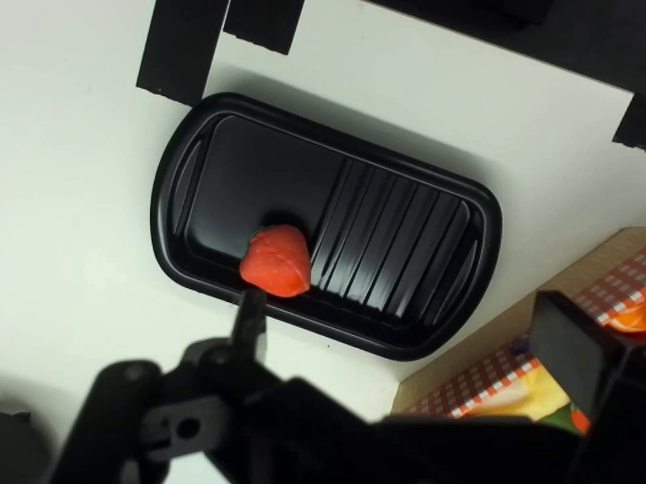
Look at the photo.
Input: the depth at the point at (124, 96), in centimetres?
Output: 36.7 centimetres.
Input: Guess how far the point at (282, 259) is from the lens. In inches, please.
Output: 13.8 inches.
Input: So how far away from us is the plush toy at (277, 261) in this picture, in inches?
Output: 13.8 inches.
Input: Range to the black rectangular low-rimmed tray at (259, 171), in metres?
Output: 0.380 metres.
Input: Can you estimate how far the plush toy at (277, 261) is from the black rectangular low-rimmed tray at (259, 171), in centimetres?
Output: 7.7 centimetres.
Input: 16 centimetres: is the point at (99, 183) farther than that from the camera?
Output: Yes.
